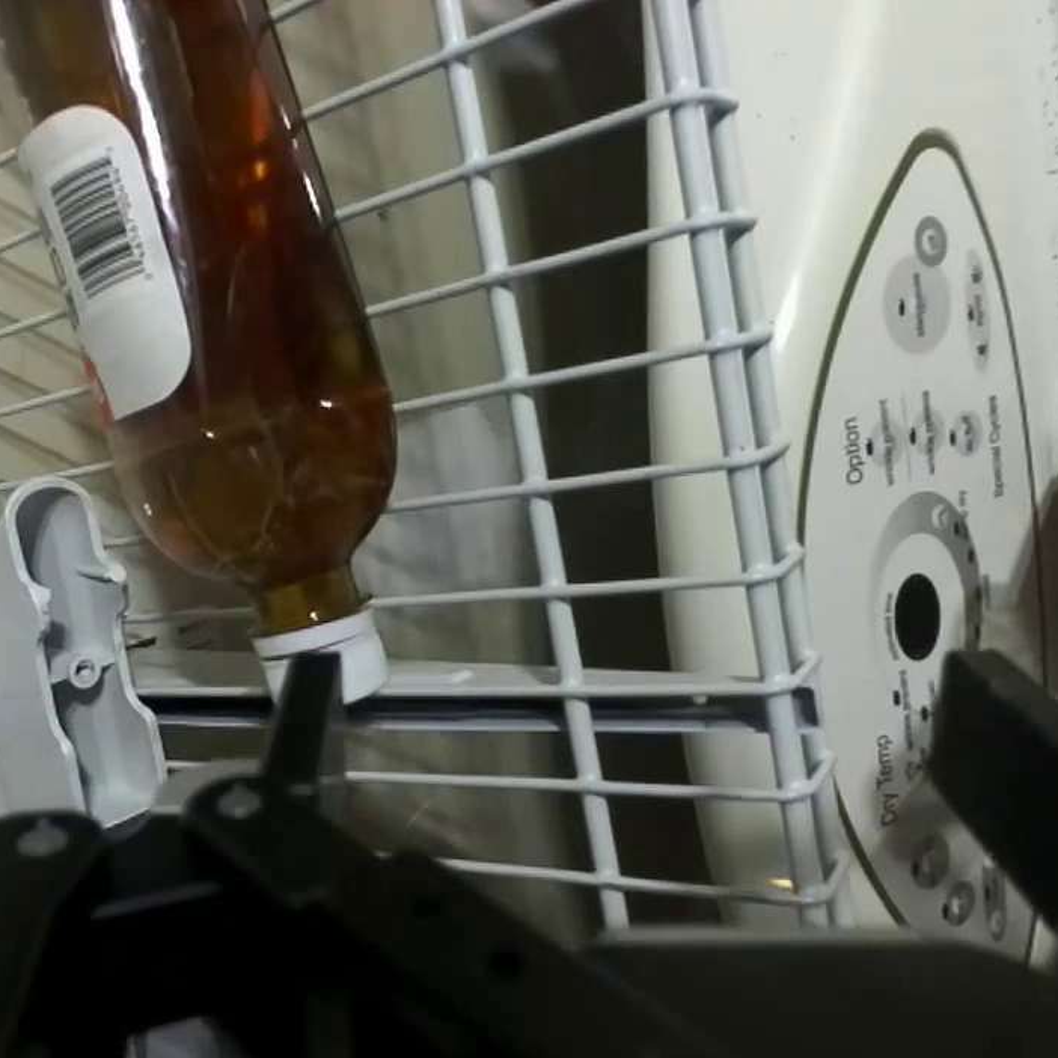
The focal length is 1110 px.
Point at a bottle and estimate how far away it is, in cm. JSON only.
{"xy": [163, 148], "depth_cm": 23.5}
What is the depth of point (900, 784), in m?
0.43
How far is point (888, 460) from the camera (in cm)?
41.1
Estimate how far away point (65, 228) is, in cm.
24.1
